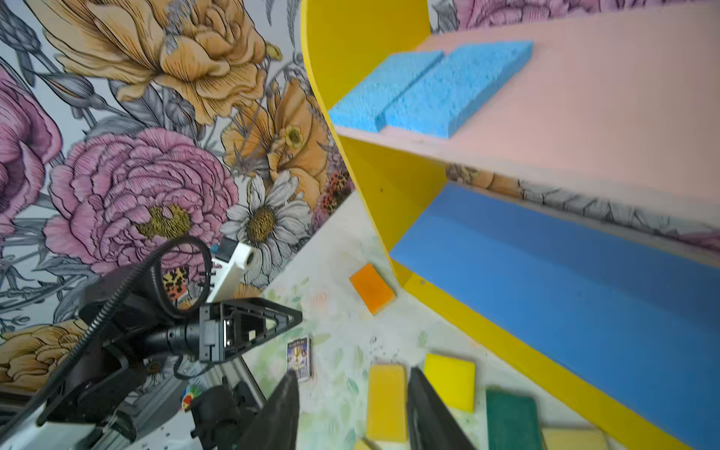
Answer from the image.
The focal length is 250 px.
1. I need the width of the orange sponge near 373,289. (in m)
roughly 0.065 metres
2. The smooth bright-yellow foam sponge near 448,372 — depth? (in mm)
About 445 millimetres.
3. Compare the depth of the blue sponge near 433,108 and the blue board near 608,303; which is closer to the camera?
The blue sponge, I think.
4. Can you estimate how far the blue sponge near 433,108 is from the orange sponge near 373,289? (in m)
Roughly 0.441 metres in a straight line.
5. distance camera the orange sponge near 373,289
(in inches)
Looks like 23.7 inches.
